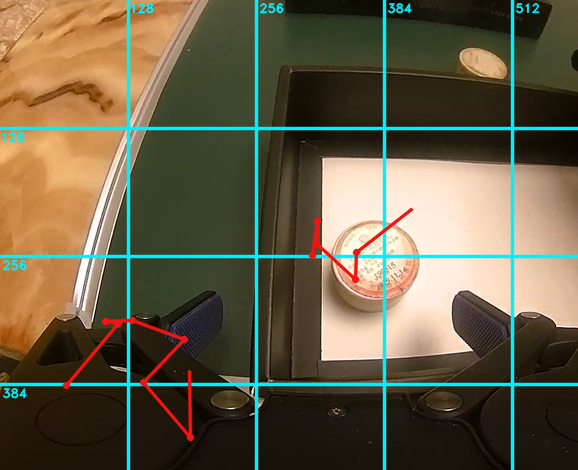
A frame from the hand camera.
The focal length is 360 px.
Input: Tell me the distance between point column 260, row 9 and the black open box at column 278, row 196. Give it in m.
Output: 0.269
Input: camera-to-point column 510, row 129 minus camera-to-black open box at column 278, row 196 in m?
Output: 0.052
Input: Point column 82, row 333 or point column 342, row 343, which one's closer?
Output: point column 82, row 333
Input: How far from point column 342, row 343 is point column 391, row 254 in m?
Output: 0.049
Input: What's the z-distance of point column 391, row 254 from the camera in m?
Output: 0.161
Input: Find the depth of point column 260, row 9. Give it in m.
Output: 0.312
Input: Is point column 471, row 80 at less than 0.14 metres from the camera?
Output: nope
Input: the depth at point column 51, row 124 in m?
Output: 0.284
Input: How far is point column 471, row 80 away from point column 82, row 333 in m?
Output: 0.212
